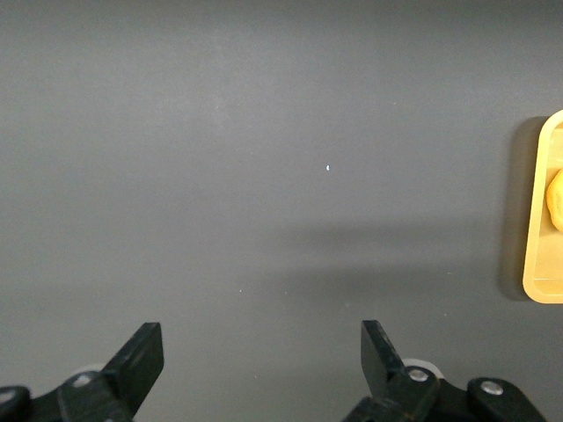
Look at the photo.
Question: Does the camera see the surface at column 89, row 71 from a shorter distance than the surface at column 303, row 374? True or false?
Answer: True

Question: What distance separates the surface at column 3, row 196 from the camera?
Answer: About 48.9 centimetres

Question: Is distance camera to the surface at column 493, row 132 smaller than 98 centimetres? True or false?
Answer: True

